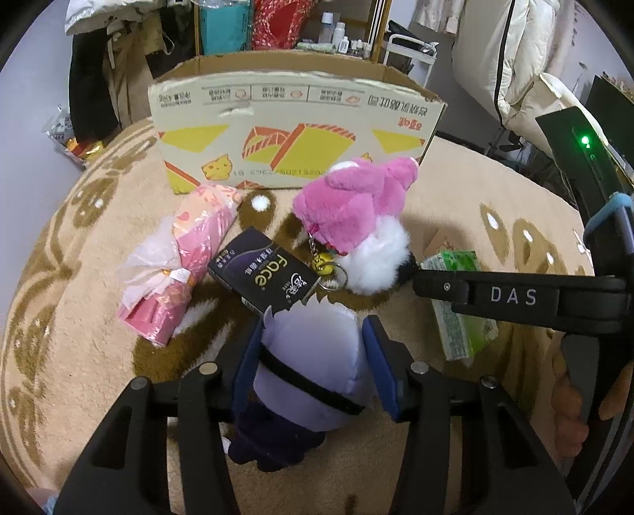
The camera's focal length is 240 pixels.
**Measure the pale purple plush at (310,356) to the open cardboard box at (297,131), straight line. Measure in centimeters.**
About 16.2 centimetres.

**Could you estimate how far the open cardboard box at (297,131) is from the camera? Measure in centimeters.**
About 17.6 centimetres.

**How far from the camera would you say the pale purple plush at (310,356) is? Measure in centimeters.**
About 9.9 centimetres.

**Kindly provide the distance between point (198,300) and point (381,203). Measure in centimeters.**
About 14.9 centimetres.

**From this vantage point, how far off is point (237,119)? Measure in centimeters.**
About 15.7 centimetres.

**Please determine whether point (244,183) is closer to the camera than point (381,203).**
Nope.

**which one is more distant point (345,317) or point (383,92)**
Point (383,92).

